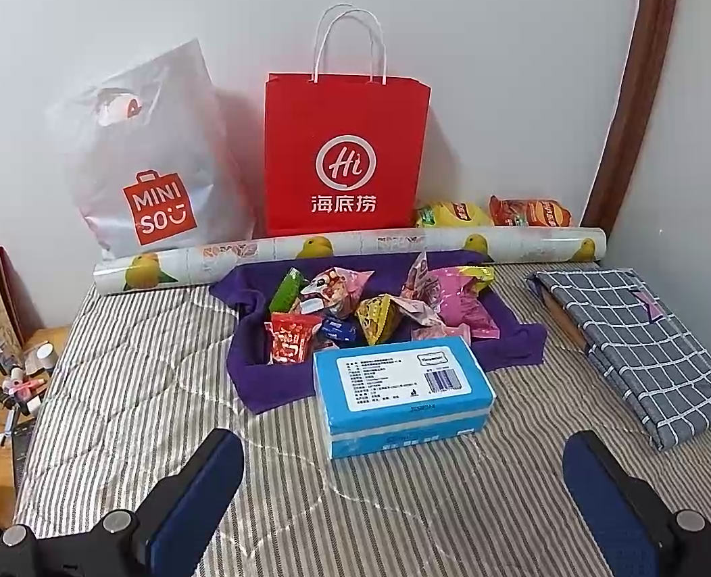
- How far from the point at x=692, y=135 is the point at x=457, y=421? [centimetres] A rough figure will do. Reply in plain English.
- Taking depth into account, the point at x=457, y=421 and the point at x=692, y=135 are 69 cm apart.
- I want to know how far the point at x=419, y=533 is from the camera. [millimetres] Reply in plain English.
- Seen from the camera, the point at x=419, y=533 lies at a depth of 297 mm.
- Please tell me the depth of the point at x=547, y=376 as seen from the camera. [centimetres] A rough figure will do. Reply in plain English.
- The point at x=547, y=376 is at a depth of 46 cm.
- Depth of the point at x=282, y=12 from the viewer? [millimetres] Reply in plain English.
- From where the picture was taken, the point at x=282, y=12 is about 511 mm away.
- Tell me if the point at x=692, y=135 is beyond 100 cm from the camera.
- No.
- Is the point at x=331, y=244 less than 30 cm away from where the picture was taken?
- No.
